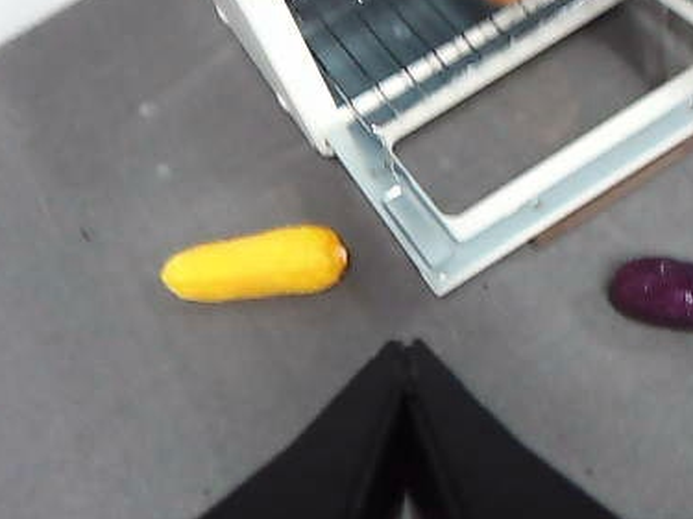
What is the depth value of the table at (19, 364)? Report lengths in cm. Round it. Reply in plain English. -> Relative to the camera, the table at (19, 364) sits at a depth of 63 centimeters.
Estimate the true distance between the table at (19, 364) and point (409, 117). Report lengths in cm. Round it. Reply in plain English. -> The distance separating the table at (19, 364) and point (409, 117) is roughly 33 centimeters.
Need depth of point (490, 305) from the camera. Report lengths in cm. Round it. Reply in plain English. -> Point (490, 305) appears at a camera distance of 54 centimeters.
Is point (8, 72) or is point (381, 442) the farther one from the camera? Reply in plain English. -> Of the two, point (8, 72) and point (381, 442), the farther is point (8, 72).
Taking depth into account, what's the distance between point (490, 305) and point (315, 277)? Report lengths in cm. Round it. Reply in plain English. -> Point (490, 305) and point (315, 277) are 12 centimeters apart.
